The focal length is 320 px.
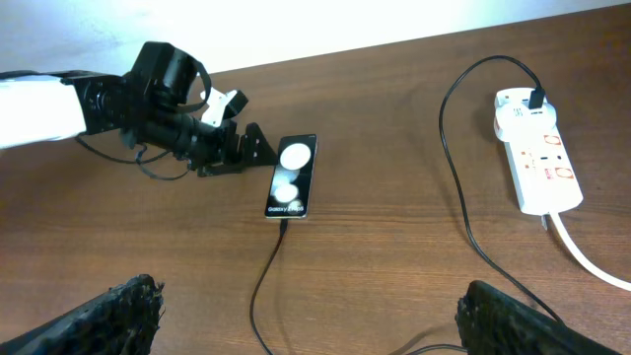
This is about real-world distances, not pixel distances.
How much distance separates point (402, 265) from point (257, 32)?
563 millimetres

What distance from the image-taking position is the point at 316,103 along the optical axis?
2.095ft

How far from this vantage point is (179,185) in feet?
2.004

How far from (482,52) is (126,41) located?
775mm

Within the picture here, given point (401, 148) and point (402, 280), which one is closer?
point (402, 280)

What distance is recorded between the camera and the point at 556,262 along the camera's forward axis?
0.374 m

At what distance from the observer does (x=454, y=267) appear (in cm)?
40.1

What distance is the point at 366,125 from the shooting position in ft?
1.872

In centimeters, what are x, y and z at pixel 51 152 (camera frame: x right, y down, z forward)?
(-65.5, -6.2, 79.5)

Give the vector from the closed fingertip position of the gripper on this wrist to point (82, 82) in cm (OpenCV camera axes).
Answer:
(-22.7, -12.8, 21.8)

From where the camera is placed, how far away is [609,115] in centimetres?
45.9

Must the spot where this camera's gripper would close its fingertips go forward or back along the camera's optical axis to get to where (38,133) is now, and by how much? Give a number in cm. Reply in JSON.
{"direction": "forward", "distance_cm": 19.7}

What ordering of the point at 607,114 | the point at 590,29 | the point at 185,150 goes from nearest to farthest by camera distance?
1. the point at 185,150
2. the point at 607,114
3. the point at 590,29

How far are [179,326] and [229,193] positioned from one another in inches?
8.67

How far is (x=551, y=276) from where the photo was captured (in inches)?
14.46

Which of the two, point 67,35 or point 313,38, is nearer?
point 313,38

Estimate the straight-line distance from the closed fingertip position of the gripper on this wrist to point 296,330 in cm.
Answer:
35.5

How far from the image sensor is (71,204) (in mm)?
663

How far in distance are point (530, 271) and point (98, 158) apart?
33.28 inches

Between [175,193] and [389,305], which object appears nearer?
[389,305]

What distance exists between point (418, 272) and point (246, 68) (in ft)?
1.982

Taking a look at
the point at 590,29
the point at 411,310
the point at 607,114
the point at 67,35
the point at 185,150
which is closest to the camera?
the point at 411,310

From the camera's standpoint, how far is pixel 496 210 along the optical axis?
42.6cm

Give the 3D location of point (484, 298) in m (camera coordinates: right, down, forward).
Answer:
(0.046, 0.032, 0.084)

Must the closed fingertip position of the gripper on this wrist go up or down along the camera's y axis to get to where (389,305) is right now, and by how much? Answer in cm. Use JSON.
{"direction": "down", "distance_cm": 12.5}

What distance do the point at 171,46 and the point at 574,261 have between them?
0.551 m

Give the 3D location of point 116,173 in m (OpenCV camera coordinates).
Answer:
(-0.420, -0.008, 0.682)
